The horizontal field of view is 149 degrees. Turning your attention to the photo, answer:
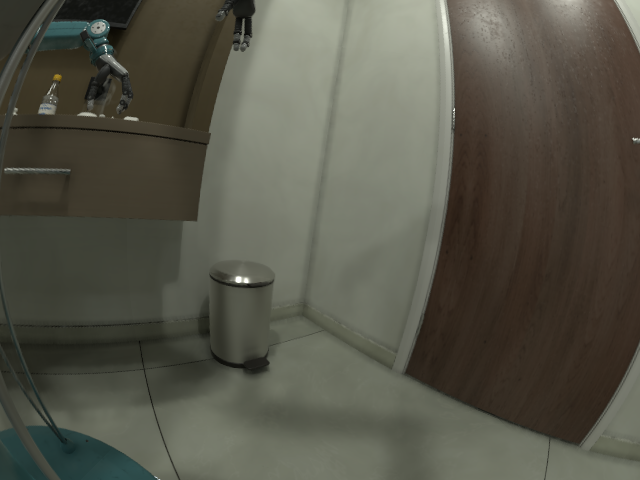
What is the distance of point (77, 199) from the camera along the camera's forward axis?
11.65 inches

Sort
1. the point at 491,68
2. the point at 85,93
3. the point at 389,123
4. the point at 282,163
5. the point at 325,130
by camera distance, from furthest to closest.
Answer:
the point at 325,130 → the point at 282,163 → the point at 389,123 → the point at 491,68 → the point at 85,93

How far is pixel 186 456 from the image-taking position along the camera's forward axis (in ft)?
1.241

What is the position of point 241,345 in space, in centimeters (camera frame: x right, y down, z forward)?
(-28.3, 38.0, 79.8)

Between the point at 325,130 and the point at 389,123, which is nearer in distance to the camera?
the point at 389,123

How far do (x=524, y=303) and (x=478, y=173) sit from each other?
0.467 m

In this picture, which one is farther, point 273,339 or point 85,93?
point 273,339

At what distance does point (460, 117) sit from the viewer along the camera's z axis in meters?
0.738

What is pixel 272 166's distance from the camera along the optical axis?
1088mm

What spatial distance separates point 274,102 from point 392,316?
109.2 centimetres

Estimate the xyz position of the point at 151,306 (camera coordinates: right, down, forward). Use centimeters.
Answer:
(-69.2, 27.3, 82.0)

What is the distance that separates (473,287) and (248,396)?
0.844 metres

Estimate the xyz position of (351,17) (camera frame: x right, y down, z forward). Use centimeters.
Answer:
(20.2, -142.7, 111.0)

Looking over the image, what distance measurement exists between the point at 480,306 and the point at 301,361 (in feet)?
2.378

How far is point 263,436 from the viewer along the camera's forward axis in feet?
1.706

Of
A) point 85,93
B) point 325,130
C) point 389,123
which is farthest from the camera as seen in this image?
point 325,130

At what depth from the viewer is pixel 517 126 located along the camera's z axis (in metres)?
0.581

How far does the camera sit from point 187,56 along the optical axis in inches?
26.76

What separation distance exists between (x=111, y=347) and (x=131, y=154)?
0.819m

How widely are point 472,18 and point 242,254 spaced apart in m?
1.520

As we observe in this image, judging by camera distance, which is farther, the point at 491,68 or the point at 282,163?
the point at 282,163

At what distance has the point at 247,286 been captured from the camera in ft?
2.527

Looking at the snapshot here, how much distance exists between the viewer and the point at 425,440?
53.0 cm
